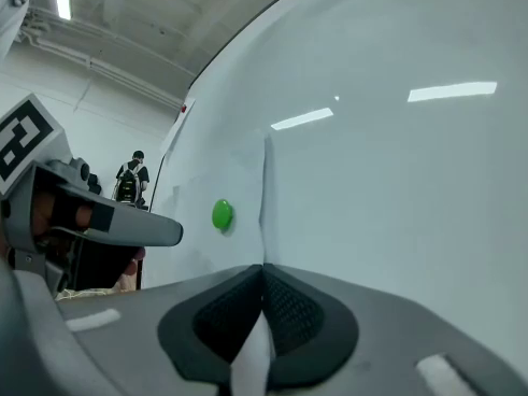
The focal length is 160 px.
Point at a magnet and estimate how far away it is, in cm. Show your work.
Location: (222, 215)
Opposite edges: (223, 199), (223, 232)
Apparent size = 232 - 199 = 33 px
Actual size ~ 3.3 cm
Distance = focal length * actual size / apparent size = 160 * 3.3 / 33 = 16.0 cm
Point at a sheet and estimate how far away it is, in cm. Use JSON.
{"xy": [242, 243], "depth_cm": 13.5}
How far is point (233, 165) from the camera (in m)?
0.176
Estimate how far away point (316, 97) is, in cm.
11.7
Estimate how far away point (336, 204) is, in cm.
8.9
